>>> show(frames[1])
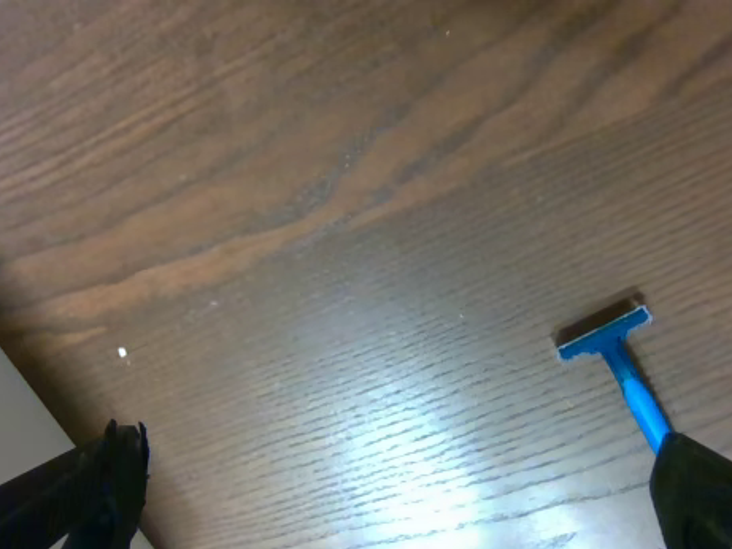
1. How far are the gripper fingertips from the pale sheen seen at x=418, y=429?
16.5 centimeters
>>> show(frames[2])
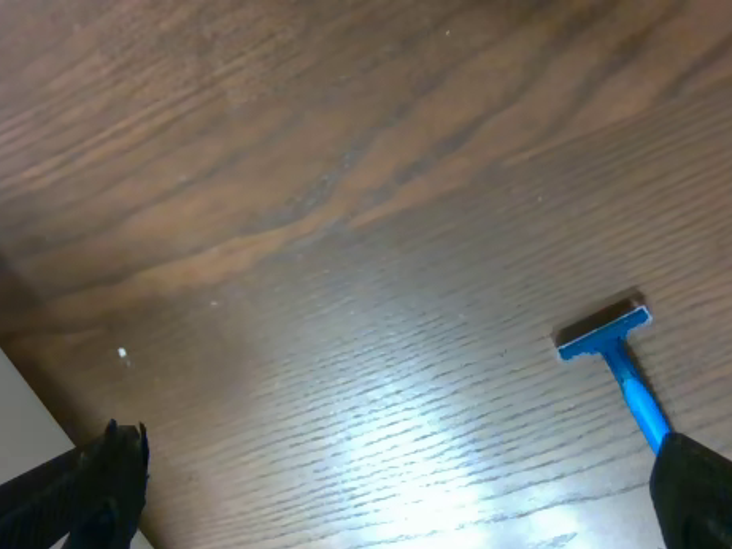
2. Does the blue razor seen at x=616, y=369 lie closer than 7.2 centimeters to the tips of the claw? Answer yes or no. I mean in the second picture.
no
